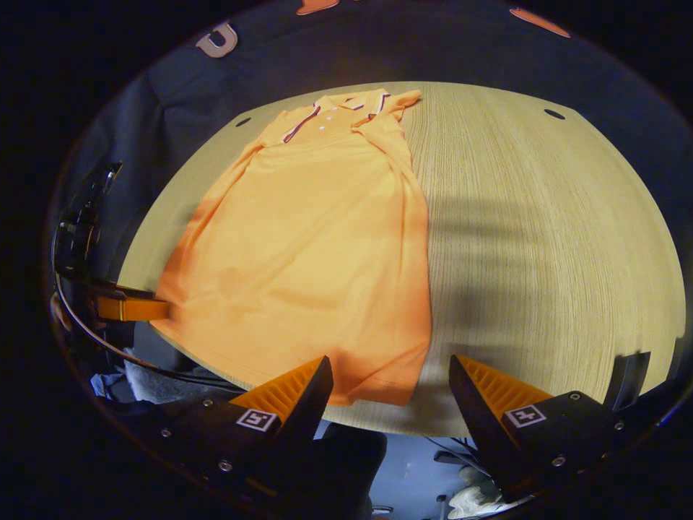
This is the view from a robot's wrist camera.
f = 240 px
Question: How far is point (297, 406) from where the picture was taken (meters)?
Answer: 0.087 meters

Question: Please tell me the depth of point (249, 310) as seen from the camera. (Unit: meters)
Answer: 0.198 meters

Question: Check whether point (560, 162) lies at a greater depth than point (487, 127).
Answer: no

Question: What is the distance between the camera and point (481, 388) (meters)?
Answer: 0.085 meters

Question: Are the camera and point (189, 249) separated by more than 0.5 meters?
Answer: no

Question: How much distance separates the camera from point (323, 385) (meters)?
Answer: 0.122 meters

Question: I want to know how far point (297, 406) is from point (560, 162). (Unit: meters)
Answer: 0.397 meters

Question: need distance point (481, 388) to point (249, 310)
(Unit: meters)
Answer: 0.194 meters

